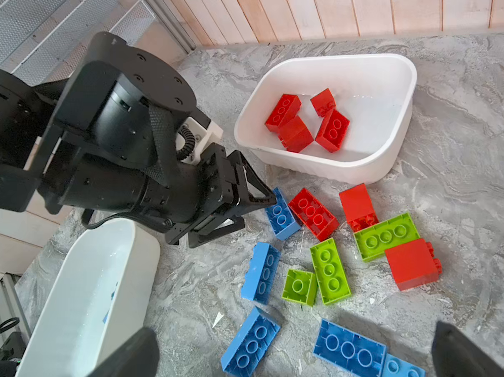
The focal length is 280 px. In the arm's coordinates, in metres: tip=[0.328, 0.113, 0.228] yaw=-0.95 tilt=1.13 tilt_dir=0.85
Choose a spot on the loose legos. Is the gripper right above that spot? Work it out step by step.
Loose legos: pixel (329, 272)
Where the gripper would land: (386, 370)
Error right in the picture: about -0.047 m
Error up in the picture: about 0.091 m
Picture right, in the arm's axes = (cos(yaw), sin(yaw)) = (cos(-0.95), sin(-0.95)) = (0.582, -0.813)
Picture up, in the arm's axes = (-sin(yaw), cos(yaw)) = (0.813, 0.582)
Move = error right * picture right + error up * picture up = -0.047 * (0.582, -0.813) + 0.091 * (0.813, 0.582) = (0.047, 0.091) m
Goal = tip + move = (0.328, 0.113) + (0.047, 0.091) = (0.375, 0.204) m
Distance to move = sqrt(0.047^2 + 0.091^2) = 0.102 m
Lined up (within 0.02 m)? 0.102 >= 0.02, so no
